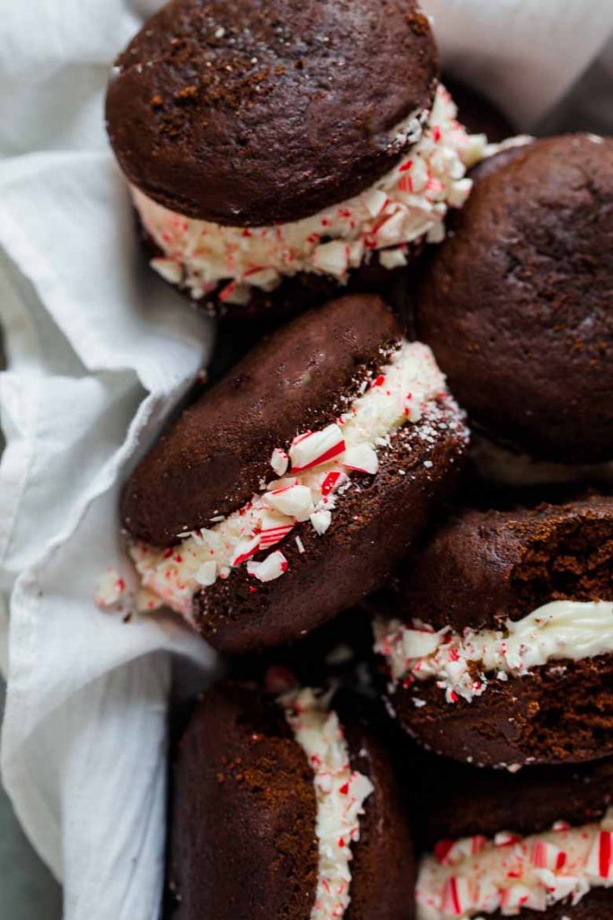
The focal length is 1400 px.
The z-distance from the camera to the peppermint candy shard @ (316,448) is 0.269 meters.
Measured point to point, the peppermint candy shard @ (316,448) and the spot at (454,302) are 0.055 meters apart.
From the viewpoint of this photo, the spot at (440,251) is 0.307 meters away.
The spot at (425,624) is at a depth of 0.289 meters.
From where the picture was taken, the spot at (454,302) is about 0.302 meters away.
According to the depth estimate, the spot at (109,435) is 0.317 meters from the camera.
